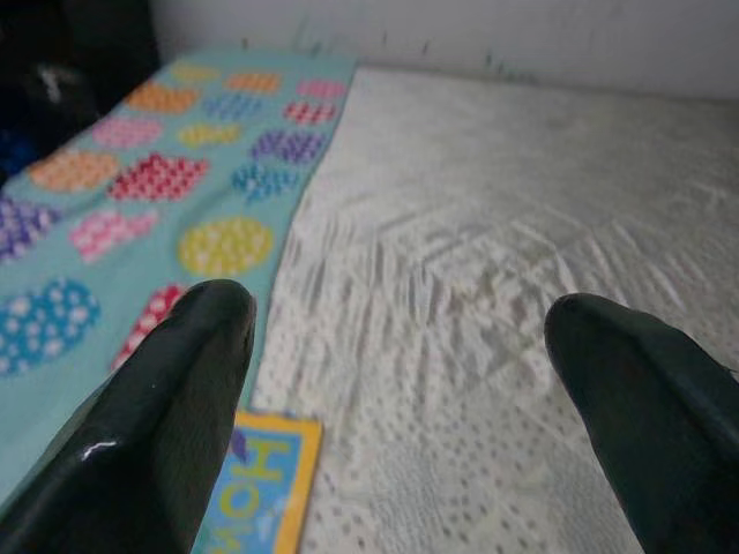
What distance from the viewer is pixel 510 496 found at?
41.6 cm

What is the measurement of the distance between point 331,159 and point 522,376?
0.562 meters

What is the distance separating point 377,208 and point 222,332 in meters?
0.708

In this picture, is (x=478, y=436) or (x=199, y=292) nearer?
(x=199, y=292)

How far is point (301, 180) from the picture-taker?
825 millimetres

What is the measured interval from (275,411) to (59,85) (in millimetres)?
1103

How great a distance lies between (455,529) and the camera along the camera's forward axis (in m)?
0.392

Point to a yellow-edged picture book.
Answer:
(259, 485)

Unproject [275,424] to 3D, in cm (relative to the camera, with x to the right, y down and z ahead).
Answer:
(-9.2, 14.4, 45.1)

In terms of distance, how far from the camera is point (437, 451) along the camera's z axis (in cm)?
44.6

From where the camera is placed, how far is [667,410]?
66mm

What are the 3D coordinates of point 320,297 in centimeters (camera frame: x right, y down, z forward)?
(-6.5, 2.9, 60.3)

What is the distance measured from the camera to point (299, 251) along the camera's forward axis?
26.45 inches

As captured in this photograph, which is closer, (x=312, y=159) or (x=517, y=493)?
(x=517, y=493)

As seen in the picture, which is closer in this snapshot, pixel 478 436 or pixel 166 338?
pixel 166 338

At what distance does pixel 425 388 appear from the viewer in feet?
1.650

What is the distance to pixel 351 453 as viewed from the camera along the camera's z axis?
17.34 inches

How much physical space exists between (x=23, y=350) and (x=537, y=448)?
54.2 centimetres
